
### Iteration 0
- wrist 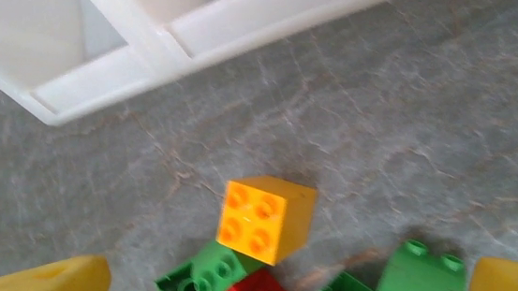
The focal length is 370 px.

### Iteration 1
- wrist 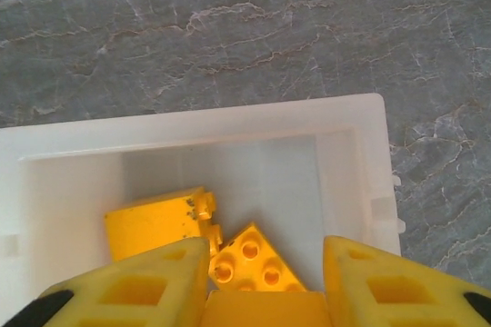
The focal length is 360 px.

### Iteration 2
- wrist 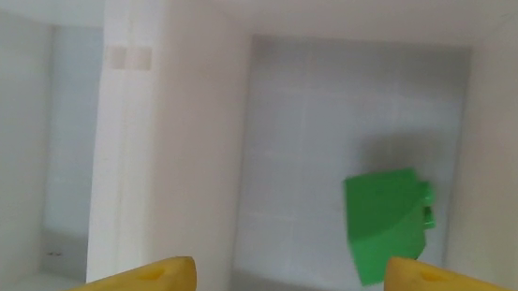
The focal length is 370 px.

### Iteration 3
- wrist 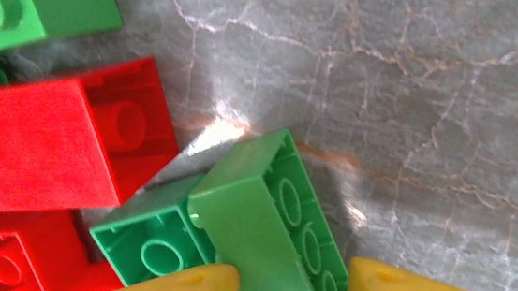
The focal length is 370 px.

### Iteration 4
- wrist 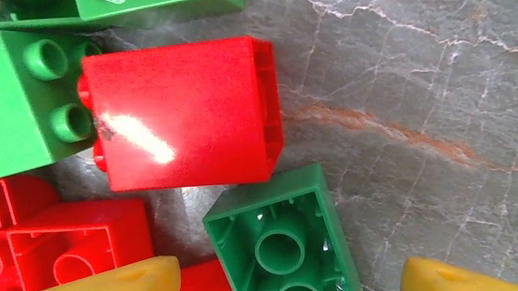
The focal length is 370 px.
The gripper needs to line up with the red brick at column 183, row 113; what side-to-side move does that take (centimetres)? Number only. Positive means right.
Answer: -2.3
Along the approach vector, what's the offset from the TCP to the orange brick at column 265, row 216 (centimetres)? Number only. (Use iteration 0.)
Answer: 6.5
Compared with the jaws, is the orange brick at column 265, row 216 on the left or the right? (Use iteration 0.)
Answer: left
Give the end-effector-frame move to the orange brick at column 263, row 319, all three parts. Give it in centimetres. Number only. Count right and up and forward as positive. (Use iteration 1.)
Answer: [-0.1, -0.8, -1.3]
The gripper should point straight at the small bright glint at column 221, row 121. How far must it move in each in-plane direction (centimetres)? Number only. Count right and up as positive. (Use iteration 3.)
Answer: [-2.1, +2.8]
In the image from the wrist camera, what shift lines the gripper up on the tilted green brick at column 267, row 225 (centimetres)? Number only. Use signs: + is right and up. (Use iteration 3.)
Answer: [-0.6, +1.8]
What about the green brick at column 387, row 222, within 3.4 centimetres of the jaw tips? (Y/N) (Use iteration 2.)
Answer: N.
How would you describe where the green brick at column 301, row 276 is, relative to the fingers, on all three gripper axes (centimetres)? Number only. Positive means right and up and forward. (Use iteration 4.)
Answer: [+0.2, -0.4, +0.3]
